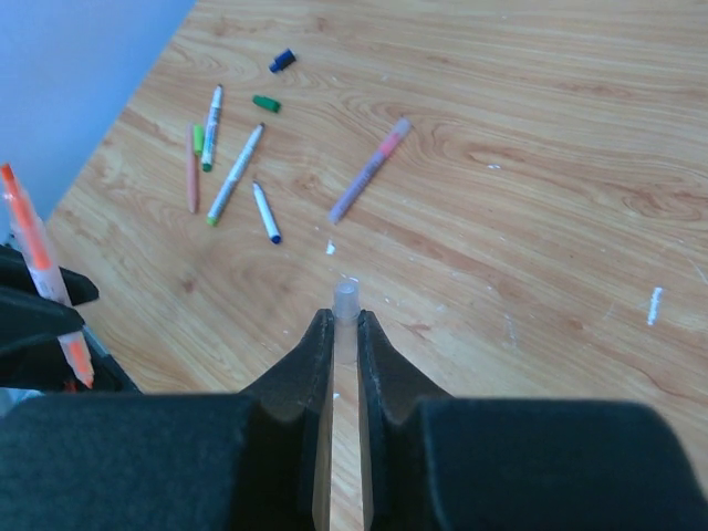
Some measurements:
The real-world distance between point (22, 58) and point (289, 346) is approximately 58.1 cm.
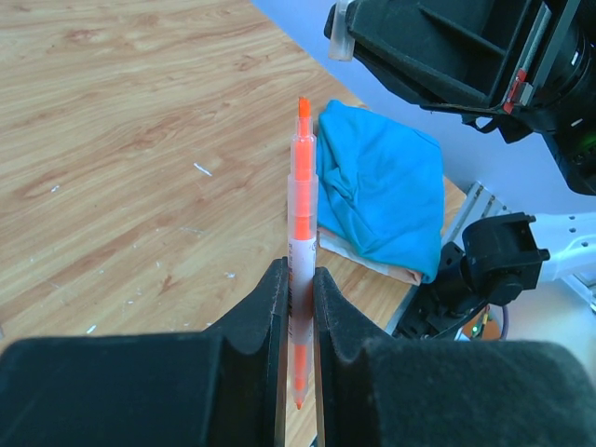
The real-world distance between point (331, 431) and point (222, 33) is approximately 68.6 cm.
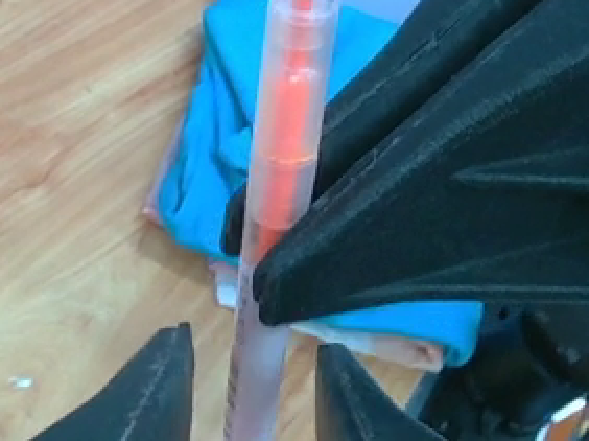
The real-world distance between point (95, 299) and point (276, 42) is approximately 35.1 cm.
